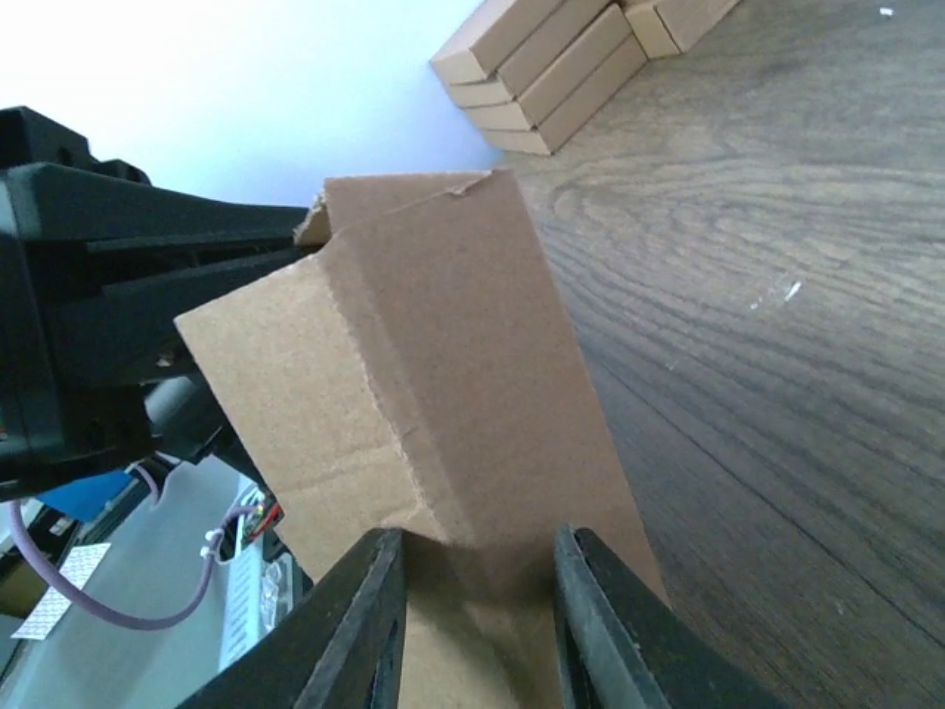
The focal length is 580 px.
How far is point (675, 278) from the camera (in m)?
0.33
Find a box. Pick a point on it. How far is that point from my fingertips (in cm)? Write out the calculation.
Where the fingertips would meet: pixel (479, 562), depth ≈ 9.5 cm
Box: pixel (542, 141), depth ≈ 57.7 cm
Forward = object depth − fingertip depth = 57.7 − 9.5 = 48.2 cm
Right of the fingertips ≈ 7.2 cm
Down from the fingertips ≈ -24.9 cm
Straight-line distance = √(forward² + right² + down²) = √(48.2² + 7.2² + (-24.9)²) = 54.7 cm
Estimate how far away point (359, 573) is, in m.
0.08
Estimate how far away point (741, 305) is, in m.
0.28
